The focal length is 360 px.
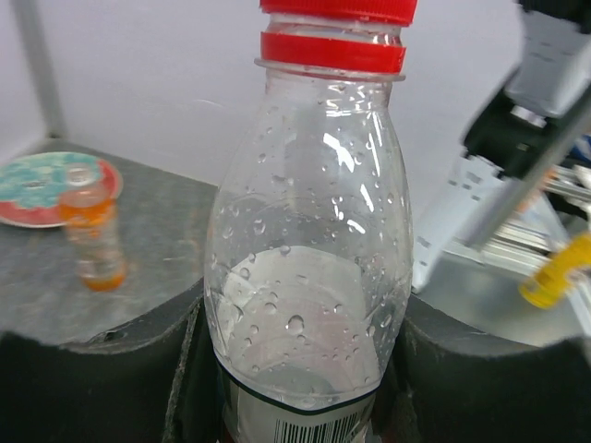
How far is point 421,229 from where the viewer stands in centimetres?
49.2

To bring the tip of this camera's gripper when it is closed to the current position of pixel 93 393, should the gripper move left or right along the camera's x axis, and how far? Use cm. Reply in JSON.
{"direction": "left", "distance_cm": 2.6}

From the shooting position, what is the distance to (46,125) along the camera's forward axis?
82.0 cm

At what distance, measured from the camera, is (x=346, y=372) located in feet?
0.259

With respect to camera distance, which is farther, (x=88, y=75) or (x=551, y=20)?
(x=88, y=75)

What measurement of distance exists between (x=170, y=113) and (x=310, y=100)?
2.554 feet

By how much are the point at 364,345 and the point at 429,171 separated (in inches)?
29.11

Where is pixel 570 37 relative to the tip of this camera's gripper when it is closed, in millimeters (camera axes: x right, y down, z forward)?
(209, -162, 126)

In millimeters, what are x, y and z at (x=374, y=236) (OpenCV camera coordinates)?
(16, 3, 79)

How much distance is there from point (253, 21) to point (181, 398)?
0.682 meters

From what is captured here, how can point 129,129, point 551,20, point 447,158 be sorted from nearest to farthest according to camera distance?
point 551,20, point 447,158, point 129,129

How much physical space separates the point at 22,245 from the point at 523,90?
2.465ft

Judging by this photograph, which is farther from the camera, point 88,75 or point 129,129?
point 129,129

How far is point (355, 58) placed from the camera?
0.070 metres

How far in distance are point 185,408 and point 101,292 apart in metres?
0.571

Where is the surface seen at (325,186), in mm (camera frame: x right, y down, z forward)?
(5, -8, 77)

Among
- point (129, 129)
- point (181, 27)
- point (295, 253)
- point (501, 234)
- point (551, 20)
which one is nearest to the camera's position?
point (295, 253)

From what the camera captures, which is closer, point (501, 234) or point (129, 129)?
point (129, 129)

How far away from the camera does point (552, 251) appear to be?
904mm

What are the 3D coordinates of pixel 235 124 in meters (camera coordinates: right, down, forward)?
(-0.139, -0.208, 0.761)

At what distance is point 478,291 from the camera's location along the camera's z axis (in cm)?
74.9

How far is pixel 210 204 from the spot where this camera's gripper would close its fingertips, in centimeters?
64.5

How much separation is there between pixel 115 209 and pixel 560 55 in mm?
708

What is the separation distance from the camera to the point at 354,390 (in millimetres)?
80

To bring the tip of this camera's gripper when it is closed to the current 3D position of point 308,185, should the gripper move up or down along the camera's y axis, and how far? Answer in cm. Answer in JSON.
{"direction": "up", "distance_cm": 2.7}

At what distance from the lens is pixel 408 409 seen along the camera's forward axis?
0.072 meters

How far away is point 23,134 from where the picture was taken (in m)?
0.767
